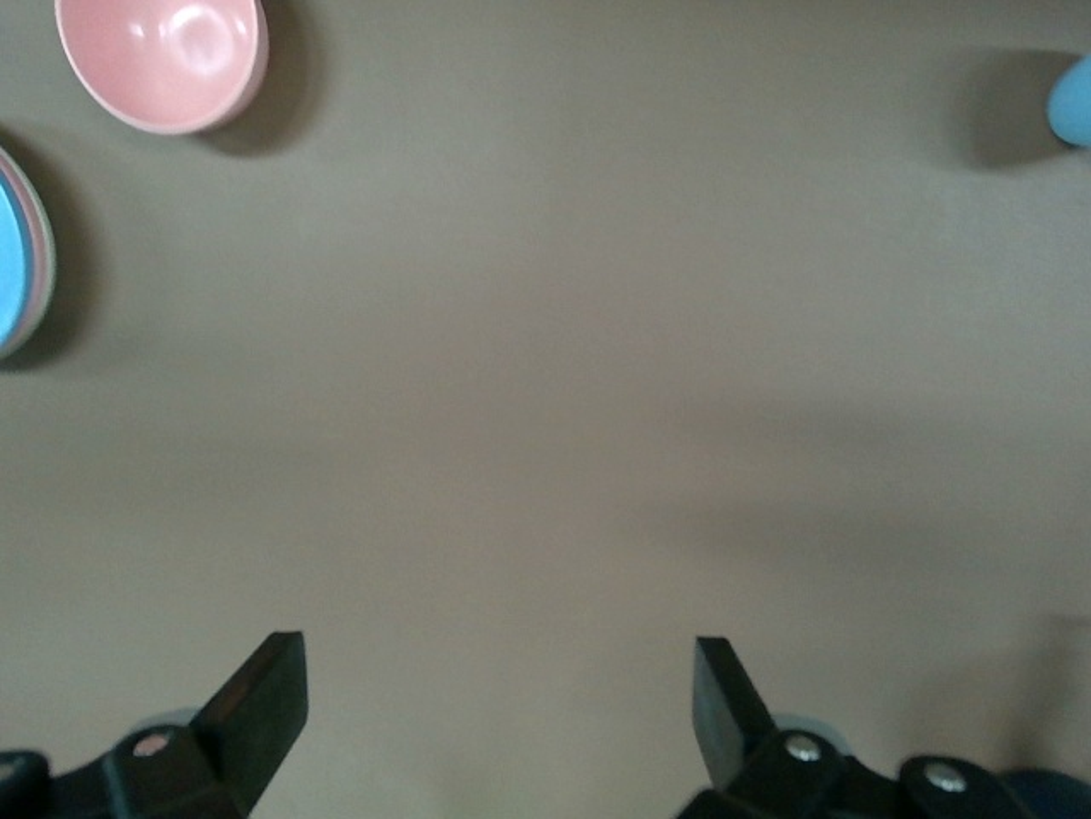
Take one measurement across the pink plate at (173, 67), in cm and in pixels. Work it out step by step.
Physical span ≈ 13.1 cm
Edge pixels: (74, 67), (265, 67)
Span in the image = 265 - 74 = 191 px
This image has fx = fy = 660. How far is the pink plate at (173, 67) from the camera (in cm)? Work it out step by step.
Depth = focal length · physical span / span in the image = 660 · 13.1 / 191 = 45.3 cm
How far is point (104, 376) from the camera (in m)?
0.543
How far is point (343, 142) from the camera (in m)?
0.487
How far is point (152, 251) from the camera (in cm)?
51.7
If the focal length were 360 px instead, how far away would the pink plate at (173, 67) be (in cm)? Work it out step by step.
Depth = focal length · physical span / span in the image = 360 · 13.1 / 191 = 24.7 cm
